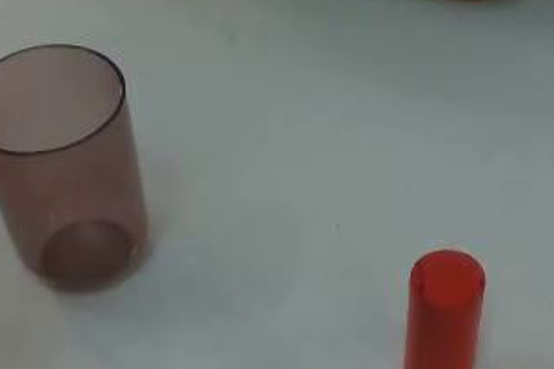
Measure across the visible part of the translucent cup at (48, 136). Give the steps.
True size ≈ 11.0 cm
Endpoints: (34, 47), (74, 289)
Apparent size = √((74 − 34)² + (289 − 47)²) = 245 px
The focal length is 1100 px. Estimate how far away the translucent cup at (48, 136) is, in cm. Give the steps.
Distance from the camera = focal length × true size ÷ apparent size = 1100 × 11.0 ÷ 245 = 49.4 cm
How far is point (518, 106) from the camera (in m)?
0.579
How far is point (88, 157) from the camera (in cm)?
44.6
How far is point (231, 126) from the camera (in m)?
0.584
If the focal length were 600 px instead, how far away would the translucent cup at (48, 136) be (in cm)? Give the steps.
Distance from the camera = focal length × true size ÷ apparent size = 600 × 11.0 ÷ 245 = 26.9 cm
